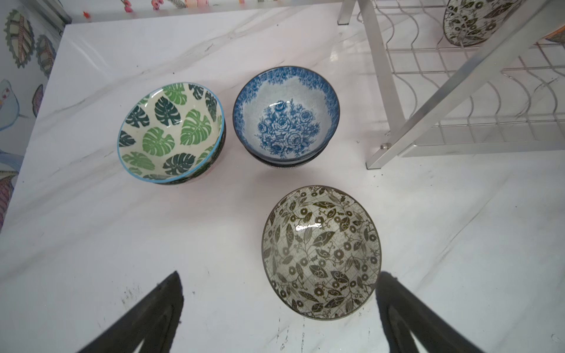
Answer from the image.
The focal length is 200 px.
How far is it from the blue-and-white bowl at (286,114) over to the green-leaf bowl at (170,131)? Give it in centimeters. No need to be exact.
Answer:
The segment joining the blue-and-white bowl at (286,114) and the green-leaf bowl at (170,131) has a length of 15 centimeters.
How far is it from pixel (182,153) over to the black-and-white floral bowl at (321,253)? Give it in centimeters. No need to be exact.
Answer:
The segment joining pixel (182,153) and the black-and-white floral bowl at (321,253) has a length of 21 centimeters.
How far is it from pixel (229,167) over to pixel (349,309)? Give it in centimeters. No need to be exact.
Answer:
The segment joining pixel (229,167) and pixel (349,309) has a length of 20 centimeters.
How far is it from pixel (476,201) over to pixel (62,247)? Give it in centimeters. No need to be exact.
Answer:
The segment joining pixel (476,201) and pixel (62,247) has a length of 53 centimeters.
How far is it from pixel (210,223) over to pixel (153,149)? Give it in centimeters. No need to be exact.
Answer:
The segment joining pixel (210,223) and pixel (153,149) has a length of 11 centimeters.
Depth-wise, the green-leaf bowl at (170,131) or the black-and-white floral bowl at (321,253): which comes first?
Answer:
Weighing the green-leaf bowl at (170,131) against the black-and-white floral bowl at (321,253) for camera distance, the nearer is the black-and-white floral bowl.
